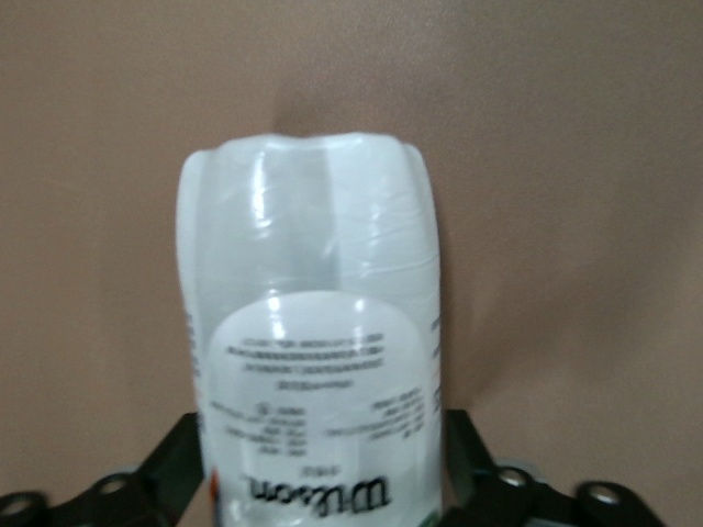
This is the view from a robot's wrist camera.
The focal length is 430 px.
Of the surface at (442, 395) and the tennis can @ (313, 331), the lower depth value goes to the tennis can @ (313, 331).
Of the surface at (680, 376) and the surface at (428, 422), the lower depth value goes to the surface at (428, 422).
Of the surface at (366, 260) and the surface at (445, 404), the lower depth value goes to the surface at (366, 260).
The image puts the surface at (629, 235) at a depth of 14.7 cm.
As far as I can tell, the surface at (324, 68) is 15.9 cm from the camera.
The estimated distance from the surface at (680, 376) to the tennis can @ (313, 331) is 13.7 cm.
